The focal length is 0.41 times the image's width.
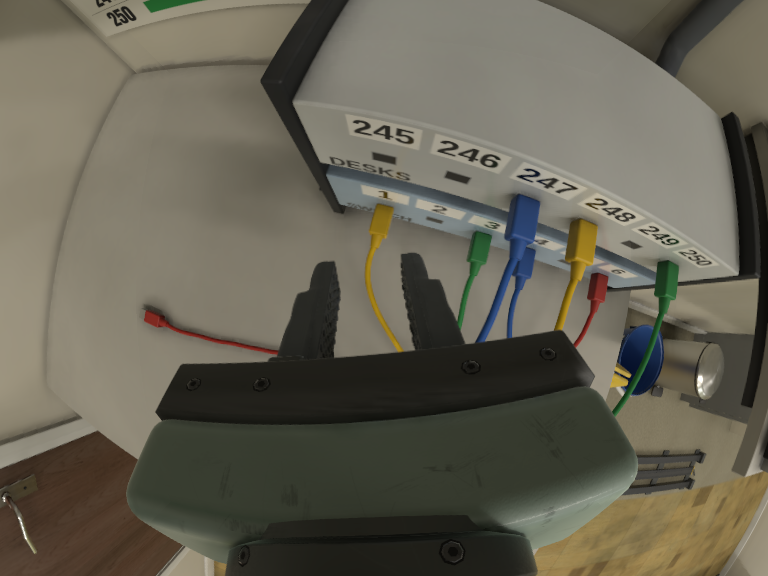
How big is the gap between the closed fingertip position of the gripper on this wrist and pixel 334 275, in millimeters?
22

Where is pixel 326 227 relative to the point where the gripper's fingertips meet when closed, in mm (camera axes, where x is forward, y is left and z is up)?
(155, 52, 55)

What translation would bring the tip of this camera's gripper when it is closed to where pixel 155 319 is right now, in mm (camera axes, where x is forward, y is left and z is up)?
(139, 261, -44)

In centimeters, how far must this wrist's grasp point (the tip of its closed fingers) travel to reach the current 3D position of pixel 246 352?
21.8

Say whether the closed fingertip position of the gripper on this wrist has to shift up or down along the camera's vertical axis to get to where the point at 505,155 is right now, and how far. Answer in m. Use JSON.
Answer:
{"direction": "up", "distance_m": 0.052}

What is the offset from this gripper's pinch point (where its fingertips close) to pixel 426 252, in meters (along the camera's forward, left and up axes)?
(0.153, -0.050, 0.029)

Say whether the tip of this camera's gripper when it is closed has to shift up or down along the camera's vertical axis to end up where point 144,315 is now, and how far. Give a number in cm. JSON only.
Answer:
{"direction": "down", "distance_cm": 4.1}

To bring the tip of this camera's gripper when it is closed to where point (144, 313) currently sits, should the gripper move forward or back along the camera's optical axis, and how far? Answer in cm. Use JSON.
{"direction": "forward", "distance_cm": 14.2}

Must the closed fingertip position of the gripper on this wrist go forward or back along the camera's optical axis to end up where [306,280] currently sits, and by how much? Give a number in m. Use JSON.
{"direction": "forward", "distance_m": 0.152}

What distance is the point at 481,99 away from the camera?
0.124 meters

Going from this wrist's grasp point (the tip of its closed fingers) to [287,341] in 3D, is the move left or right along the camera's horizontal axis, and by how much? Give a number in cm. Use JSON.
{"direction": "left", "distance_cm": 2.6}

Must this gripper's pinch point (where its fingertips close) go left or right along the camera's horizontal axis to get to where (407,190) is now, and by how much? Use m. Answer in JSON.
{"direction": "right", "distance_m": 0.024}

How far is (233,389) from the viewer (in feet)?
0.227

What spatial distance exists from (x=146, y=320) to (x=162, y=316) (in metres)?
0.024

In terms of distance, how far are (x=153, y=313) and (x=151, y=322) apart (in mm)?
11

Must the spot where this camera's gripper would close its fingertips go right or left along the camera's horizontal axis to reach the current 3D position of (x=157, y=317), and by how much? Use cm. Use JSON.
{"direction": "left", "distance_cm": 25.8}

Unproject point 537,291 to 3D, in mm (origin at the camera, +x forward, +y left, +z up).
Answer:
(313, -165, -4)

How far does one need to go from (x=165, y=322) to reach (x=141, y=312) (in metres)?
0.043

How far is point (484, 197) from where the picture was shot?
0.592ft

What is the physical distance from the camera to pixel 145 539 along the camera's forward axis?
0.598m
